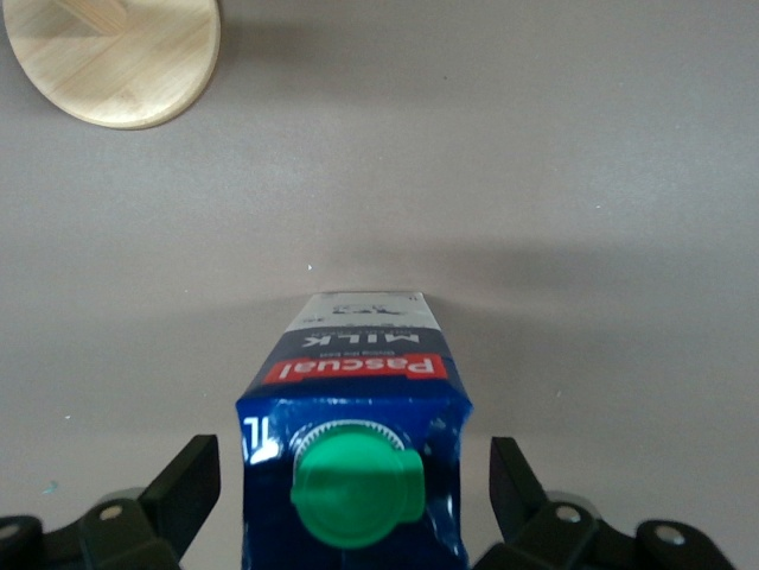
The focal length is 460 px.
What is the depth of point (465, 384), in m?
0.329
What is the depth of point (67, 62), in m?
0.279
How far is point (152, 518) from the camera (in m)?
0.112
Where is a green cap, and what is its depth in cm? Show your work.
Position in the image: (359, 486)
Opposite edges: (299, 514), (415, 451)
Span in the image = √((415 − 299)² + (514 − 451)²) = 132 px
Actual span ≈ 3.5 cm
Distance from the camera = focal length × actual span / span in the image = 460 × 3.5 / 132 = 12.2 cm
